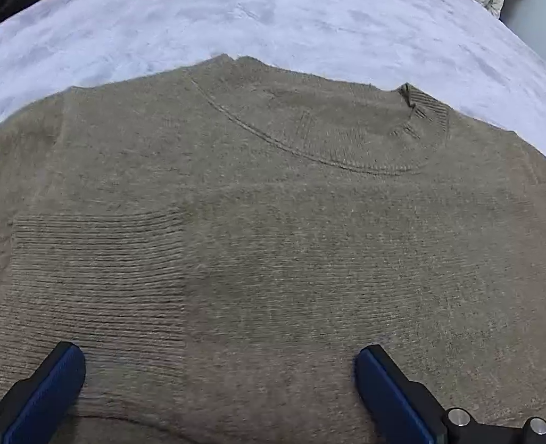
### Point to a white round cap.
I'd need a view that shows the white round cap, and this one doesn't.

### Determine whether the tan knit sweater at (242, 207) is positioned at a distance of less than 30 cm from the camera. Yes or no?
Yes

### distance from camera to the spot at (10, 412)?
About 5.0 cm

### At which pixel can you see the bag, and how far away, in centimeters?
The camera can't see the bag from here.

